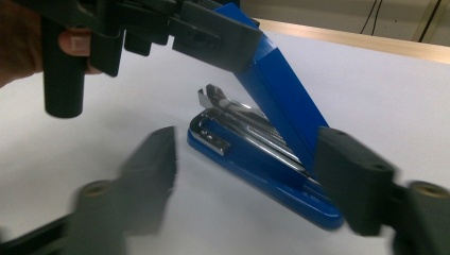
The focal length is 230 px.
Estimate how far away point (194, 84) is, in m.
0.270
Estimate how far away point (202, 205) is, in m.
0.155
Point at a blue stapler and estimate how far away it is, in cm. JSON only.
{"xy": [260, 140], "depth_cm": 15.9}
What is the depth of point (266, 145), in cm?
15.6
